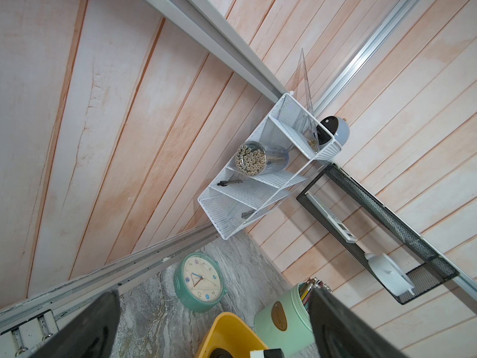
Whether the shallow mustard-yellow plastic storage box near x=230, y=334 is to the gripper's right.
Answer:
Yes.
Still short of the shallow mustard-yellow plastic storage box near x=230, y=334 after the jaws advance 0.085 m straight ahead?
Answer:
Yes.
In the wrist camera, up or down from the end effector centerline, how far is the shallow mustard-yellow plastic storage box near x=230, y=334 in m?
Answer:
Down: 0.373 m.
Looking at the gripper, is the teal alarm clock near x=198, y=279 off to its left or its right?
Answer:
Left.
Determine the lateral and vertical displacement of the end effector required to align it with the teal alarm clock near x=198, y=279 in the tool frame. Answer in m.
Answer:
Left: 0.036 m, down: 0.314 m.
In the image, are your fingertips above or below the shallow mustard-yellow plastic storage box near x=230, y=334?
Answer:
Above.
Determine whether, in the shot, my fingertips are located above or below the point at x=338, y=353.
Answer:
Above.
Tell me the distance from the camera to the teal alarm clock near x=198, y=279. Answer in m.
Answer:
0.472 m.
